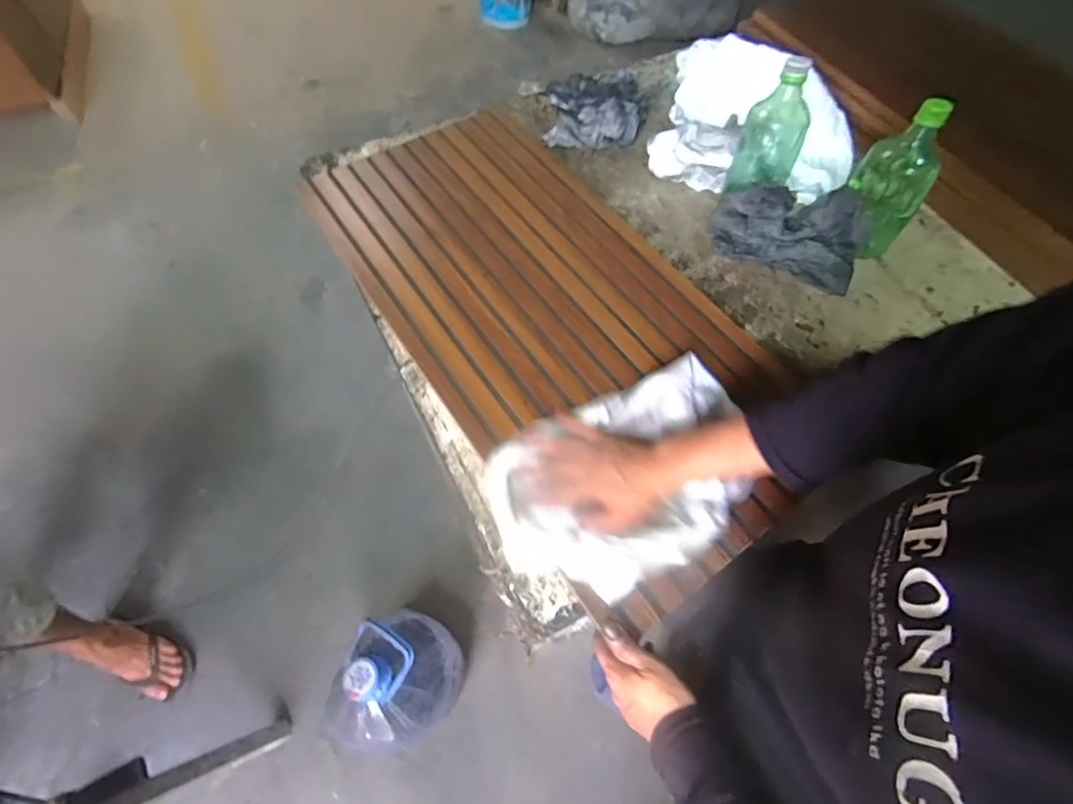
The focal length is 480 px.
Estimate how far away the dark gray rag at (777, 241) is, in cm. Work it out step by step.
Opposite edges: (711, 240), (861, 240)
Real size ~ 21.5 cm
Size in pixels = 861 - 711 = 150 px
Distance from the camera = focal length * real size / size in pixels = 480 * 21.5 / 150 = 68.8 cm
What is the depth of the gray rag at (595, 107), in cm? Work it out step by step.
Opposite edges: (550, 105), (647, 105)
Real size ~ 16.5 cm
Size in pixels = 647 - 550 = 97 px
Distance from the camera = focal length * real size / size in pixels = 480 * 16.5 / 97 = 81.6 cm
